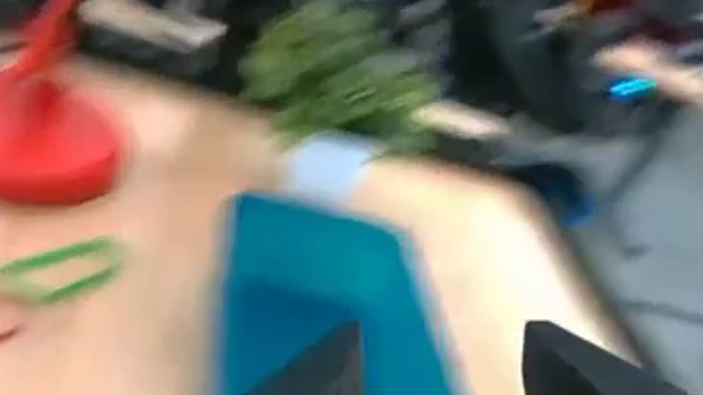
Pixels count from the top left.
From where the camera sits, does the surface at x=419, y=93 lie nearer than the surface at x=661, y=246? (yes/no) Yes
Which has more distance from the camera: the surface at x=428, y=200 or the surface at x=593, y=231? The surface at x=593, y=231
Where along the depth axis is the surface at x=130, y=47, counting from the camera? 629 mm
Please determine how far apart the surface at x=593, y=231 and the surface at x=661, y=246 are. 431 mm
